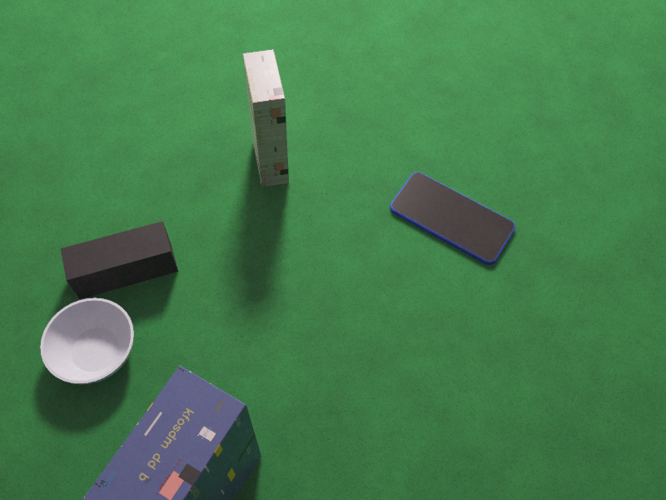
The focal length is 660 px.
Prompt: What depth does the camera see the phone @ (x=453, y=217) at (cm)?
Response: 85.9 cm

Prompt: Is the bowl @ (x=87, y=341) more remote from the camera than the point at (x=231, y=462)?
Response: Yes

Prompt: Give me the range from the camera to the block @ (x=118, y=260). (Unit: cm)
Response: 76.6 cm

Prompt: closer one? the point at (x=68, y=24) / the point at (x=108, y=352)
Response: The point at (x=108, y=352)

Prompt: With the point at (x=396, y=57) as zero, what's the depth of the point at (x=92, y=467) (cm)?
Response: -30.4 cm

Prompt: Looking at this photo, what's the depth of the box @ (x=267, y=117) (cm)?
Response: 76.4 cm

